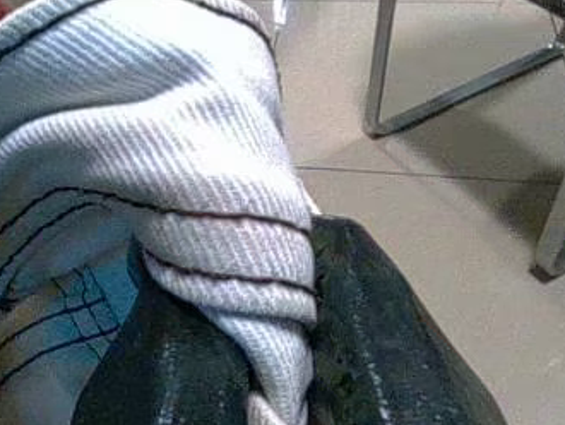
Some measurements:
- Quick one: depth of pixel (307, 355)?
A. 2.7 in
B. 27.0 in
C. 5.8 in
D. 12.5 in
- A. 2.7 in
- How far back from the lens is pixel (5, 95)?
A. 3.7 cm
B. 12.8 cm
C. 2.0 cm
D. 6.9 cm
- D. 6.9 cm
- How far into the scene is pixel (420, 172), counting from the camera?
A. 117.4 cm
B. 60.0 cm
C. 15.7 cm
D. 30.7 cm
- A. 117.4 cm
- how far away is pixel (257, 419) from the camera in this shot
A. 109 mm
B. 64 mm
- B. 64 mm
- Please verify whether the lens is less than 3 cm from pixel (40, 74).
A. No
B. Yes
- A. No
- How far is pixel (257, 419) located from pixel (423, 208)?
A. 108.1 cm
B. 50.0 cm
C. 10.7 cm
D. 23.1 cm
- A. 108.1 cm
